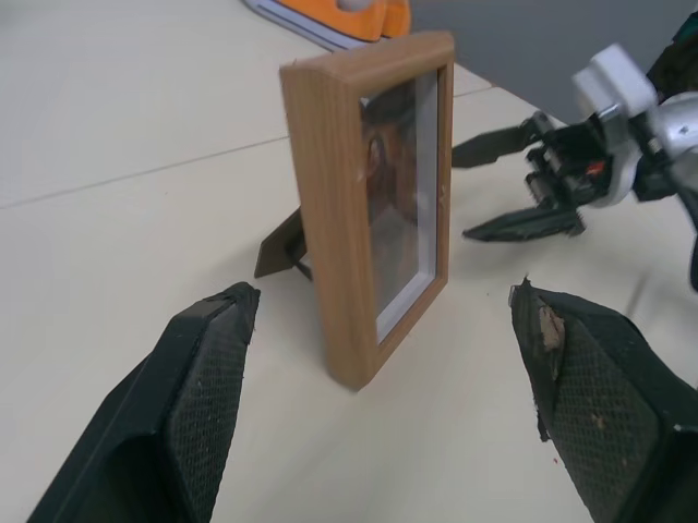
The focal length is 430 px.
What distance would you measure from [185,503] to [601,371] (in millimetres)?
67

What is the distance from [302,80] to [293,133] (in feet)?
0.068

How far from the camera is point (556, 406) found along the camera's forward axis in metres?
0.081

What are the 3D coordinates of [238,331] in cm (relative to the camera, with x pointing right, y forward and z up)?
(-2.4, 9.2, -1.5)

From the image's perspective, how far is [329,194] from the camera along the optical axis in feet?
0.561

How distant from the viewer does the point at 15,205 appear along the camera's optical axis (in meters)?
0.254

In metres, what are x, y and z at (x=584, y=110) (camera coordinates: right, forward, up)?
(0.139, 0.252, 0.091)

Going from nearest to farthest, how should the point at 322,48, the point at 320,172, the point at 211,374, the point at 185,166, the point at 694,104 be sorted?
the point at 211,374 < the point at 320,172 < the point at 694,104 < the point at 185,166 < the point at 322,48

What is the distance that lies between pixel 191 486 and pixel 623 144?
0.922 feet

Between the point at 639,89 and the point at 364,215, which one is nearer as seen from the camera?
the point at 364,215

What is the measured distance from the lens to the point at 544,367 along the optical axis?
0.085 metres

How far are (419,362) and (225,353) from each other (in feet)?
0.632

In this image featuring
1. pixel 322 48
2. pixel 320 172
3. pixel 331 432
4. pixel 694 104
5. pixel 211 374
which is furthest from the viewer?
pixel 322 48

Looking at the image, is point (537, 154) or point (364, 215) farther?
point (537, 154)

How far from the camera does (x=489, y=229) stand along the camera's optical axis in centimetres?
28.6

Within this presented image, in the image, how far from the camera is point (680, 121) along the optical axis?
257mm

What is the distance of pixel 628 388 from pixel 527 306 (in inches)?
1.34

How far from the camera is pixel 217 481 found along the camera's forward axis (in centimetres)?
7.6

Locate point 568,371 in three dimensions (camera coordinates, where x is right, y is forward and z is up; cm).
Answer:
(3.9, 7.7, -1.9)

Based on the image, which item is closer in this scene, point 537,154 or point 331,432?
point 331,432

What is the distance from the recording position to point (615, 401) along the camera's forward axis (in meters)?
0.064

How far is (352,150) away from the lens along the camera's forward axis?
0.525 feet
